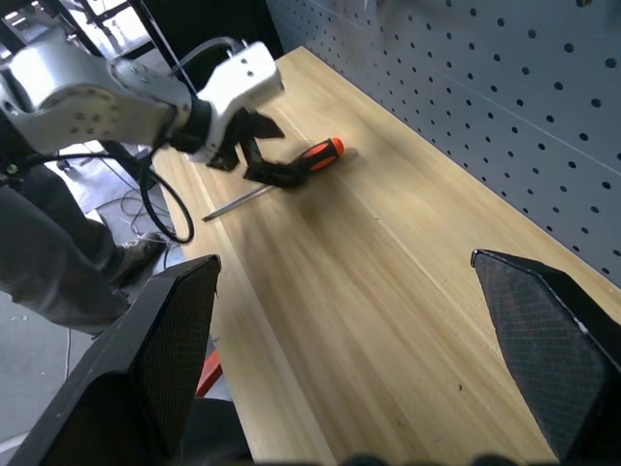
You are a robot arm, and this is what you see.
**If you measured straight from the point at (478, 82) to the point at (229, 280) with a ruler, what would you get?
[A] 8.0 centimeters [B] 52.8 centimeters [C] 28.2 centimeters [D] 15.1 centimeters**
C

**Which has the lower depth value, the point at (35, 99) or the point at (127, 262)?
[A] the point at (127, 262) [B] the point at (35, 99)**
B

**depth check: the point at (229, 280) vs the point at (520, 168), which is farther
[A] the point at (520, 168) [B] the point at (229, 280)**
B

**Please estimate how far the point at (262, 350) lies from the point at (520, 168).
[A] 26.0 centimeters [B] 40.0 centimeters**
A

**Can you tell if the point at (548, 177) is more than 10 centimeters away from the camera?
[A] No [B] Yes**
B

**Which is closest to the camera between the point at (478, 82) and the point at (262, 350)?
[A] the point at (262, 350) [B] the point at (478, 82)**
B

